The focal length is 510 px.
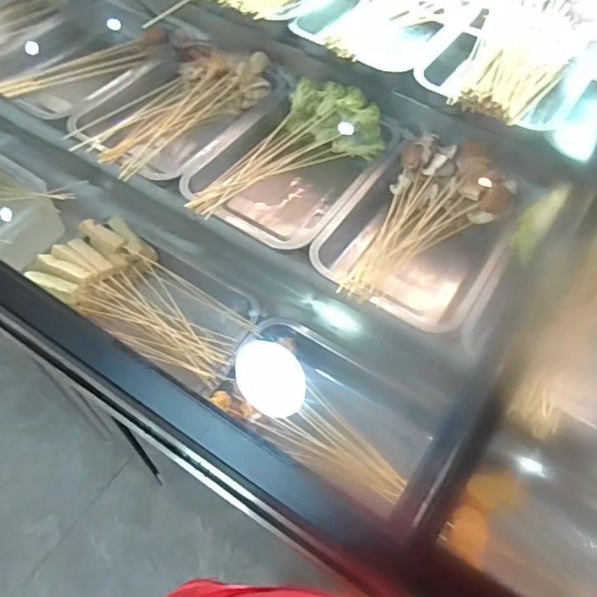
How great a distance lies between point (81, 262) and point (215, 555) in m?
0.831

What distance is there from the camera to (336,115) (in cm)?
76.4

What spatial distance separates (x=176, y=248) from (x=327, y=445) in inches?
15.08

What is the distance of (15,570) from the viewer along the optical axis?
121.9 cm

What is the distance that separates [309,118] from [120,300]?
1.274ft

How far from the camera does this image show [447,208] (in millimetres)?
707

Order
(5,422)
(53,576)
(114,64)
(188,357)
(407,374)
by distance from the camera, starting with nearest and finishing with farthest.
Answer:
(188,357) < (407,374) < (114,64) < (53,576) < (5,422)

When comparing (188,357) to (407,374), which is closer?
(188,357)

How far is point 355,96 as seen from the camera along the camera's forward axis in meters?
0.722

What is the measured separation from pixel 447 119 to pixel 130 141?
46.3 centimetres

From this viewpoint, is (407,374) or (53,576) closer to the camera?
(407,374)

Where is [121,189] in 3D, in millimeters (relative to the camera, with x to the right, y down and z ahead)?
(-314, -195, 936)

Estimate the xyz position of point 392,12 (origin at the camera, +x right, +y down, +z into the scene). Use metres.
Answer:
(0.157, -0.474, 0.840)

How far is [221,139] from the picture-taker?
0.755m

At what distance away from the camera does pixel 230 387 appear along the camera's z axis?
2.194 feet

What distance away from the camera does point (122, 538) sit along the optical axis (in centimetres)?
124.5

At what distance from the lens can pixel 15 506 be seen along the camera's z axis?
130.5 cm

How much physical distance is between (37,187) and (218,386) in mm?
393

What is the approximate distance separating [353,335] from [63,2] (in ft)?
2.626

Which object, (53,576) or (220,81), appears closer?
(220,81)

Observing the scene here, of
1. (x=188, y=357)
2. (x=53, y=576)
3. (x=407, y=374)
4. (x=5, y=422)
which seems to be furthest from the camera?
(x=5, y=422)

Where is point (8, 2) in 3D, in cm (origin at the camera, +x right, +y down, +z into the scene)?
(-52.5, -53.8, 96.3)

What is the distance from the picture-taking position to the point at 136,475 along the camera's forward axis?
1.322m
